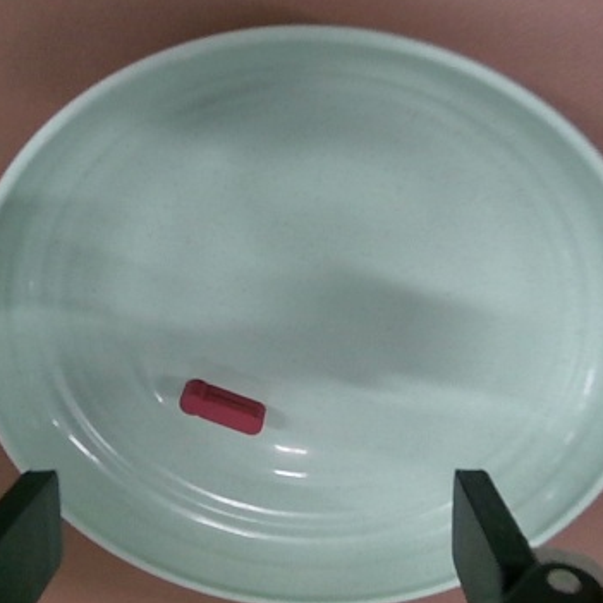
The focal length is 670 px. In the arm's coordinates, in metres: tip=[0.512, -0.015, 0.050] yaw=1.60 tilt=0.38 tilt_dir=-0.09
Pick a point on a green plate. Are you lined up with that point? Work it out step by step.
Green plate: at (469, 157)
Going straight down, the gripper lands at: (276, 346)
Gap right in the image ~ 0.056 m
Gap up in the image ~ 0.063 m
Image right, in the arm's axes = (cos(yaw), sin(yaw)) = (cos(1.60), sin(1.60)) = (-0.029, 1.000)
Image up, in the arm's axes = (-sin(yaw), cos(yaw)) = (-1.000, -0.029)
Move = gap right * image right + gap up * image up = 0.056 * (-0.029, 1.000) + 0.063 * (-1.000, -0.029) = (-0.065, 0.054) m
New position = tip + move = (0.512, -0.015) + (-0.065, 0.054) = (0.447, 0.039) m
Distance to move = sqrt((-0.065)**2 + 0.054**2) = 0.085 m
Lined up (within 0.02 m)? 0.085 >= 0.02, so no
